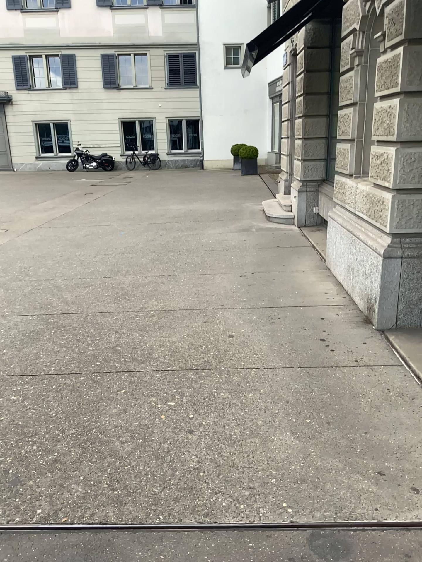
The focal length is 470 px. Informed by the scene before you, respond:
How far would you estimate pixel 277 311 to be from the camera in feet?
13.5

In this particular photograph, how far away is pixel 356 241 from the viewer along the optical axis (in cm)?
406

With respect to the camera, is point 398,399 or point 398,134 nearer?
point 398,399

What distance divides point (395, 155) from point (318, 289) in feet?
5.85

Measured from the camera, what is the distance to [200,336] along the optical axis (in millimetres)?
3656

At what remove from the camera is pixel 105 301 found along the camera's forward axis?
4.50 meters

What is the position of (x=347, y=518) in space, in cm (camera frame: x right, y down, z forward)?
(55, 98, 188)

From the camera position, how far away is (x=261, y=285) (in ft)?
16.0

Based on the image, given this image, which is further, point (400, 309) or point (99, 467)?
point (400, 309)

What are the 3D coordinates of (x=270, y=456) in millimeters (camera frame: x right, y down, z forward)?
(291, 878, 2260)

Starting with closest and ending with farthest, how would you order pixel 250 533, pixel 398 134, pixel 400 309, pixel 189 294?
pixel 250 533, pixel 398 134, pixel 400 309, pixel 189 294

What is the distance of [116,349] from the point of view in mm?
3492

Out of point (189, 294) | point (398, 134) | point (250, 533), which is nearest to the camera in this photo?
point (250, 533)

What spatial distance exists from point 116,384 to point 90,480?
2.89 ft

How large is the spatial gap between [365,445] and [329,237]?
2.73 metres

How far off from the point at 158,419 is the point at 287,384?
845 millimetres

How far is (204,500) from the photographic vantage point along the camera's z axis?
2.00 metres

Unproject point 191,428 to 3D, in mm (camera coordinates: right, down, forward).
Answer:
(-101, 821, 2506)

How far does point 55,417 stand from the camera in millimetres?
2660

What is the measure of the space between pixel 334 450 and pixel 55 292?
11.1ft

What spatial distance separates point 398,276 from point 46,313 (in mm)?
2982

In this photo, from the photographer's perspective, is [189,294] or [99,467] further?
[189,294]

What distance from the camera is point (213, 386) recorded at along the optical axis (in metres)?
2.92
